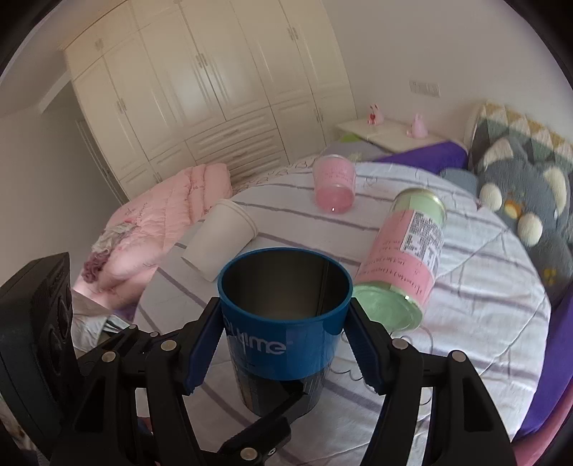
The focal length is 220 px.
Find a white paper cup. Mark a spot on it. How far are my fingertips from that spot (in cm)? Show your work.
Where the fingertips would meet: pixel (284, 306), depth ≈ 12.9 cm
White paper cup: pixel (227, 228), depth ≈ 26.7 cm
Forward = object depth - fingertip depth = 26.7 - 12.9 = 13.8 cm
Right of the fingertips ≈ -6.8 cm
Down from the fingertips ≈ -5.7 cm
Distance = sqrt(forward^2 + right^2 + down^2) = sqrt(13.8^2 + (-6.8)^2 + (-5.7)^2) = 16.4 cm
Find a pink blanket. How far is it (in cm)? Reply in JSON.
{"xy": [162, 214], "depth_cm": 94.5}
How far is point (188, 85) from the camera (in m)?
1.336
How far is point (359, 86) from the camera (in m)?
1.450
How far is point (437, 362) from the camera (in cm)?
6.3
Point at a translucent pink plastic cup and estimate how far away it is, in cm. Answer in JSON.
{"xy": [335, 174], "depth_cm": 28.0}
